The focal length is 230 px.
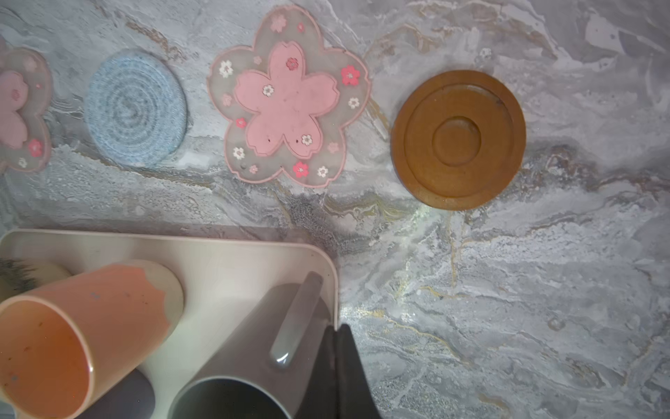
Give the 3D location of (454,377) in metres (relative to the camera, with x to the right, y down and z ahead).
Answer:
(0.116, 0.160, 0.232)

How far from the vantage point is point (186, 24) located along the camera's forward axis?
22.7 cm

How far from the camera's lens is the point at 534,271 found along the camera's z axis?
8.44 inches

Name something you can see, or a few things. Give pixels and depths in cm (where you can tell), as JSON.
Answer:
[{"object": "dark grey mug", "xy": [239, 347]}, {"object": "wooden disc coaster", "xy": [458, 139], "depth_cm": 20.5}]

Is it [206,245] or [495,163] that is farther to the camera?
[206,245]

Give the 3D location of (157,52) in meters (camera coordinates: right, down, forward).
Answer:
(-0.178, -0.140, 0.232)

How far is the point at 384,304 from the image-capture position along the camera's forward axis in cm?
23.2

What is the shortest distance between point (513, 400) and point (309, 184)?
0.278 m

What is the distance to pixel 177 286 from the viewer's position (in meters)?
0.241

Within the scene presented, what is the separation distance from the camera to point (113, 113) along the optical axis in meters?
0.237

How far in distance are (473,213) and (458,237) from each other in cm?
2.4

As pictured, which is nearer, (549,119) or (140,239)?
(549,119)

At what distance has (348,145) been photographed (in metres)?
0.222

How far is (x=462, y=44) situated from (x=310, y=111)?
0.467 ft

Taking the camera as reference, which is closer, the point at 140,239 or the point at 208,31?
the point at 208,31

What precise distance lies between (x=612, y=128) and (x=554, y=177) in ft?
0.183

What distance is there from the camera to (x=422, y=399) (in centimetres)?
23.7

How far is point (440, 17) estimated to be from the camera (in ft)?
0.667
